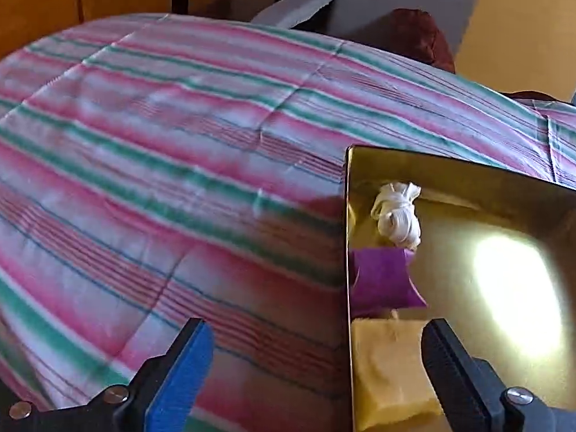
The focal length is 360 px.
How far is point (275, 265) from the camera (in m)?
0.258
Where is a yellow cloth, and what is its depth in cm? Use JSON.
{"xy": [391, 373], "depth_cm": 18.2}
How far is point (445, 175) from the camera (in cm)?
30.1
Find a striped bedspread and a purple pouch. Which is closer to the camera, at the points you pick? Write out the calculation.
Striped bedspread: at (121, 169), depth ≈ 29.2 cm
Purple pouch: at (382, 280), depth ≈ 22.1 cm
Comparison: 22.1 < 29.2
Closer: purple pouch
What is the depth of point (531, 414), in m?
0.063
